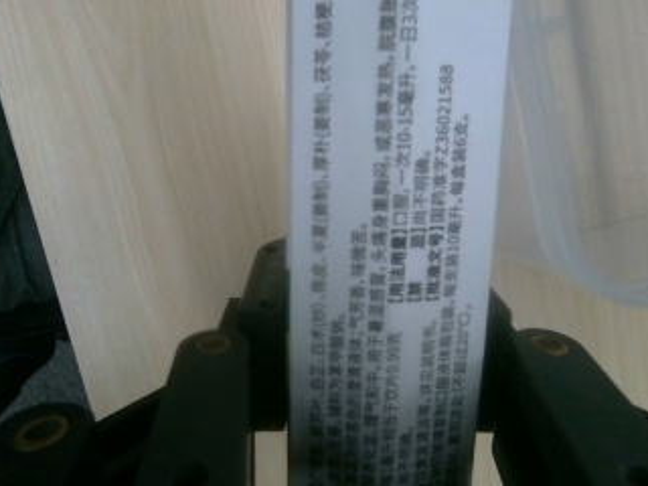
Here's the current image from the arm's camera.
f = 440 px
Point to any box, then give the depth in centimeters. (397, 233), 6.6 centimetres
Point (452, 345) to point (191, 122), how far in centimeters? 19.3
Find the distance between the bin at (632, 152) and the camera. (Unit: centimeters) 25.8
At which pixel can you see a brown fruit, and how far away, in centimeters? no brown fruit visible
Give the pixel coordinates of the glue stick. not found
